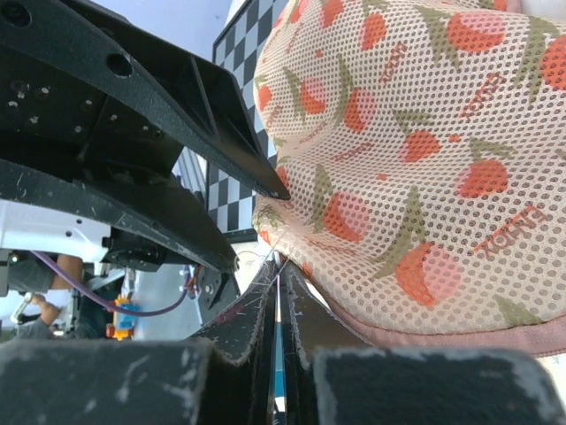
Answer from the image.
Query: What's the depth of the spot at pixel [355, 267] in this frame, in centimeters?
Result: Approximately 14 cm
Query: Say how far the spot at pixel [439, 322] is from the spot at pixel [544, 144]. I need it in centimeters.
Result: Approximately 7 cm
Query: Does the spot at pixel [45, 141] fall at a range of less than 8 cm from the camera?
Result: No
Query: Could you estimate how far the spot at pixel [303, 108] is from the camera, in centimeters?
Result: Approximately 22 cm
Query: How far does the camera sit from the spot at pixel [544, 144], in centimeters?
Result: Approximately 13 cm
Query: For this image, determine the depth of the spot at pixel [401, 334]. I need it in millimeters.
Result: Approximately 121 mm
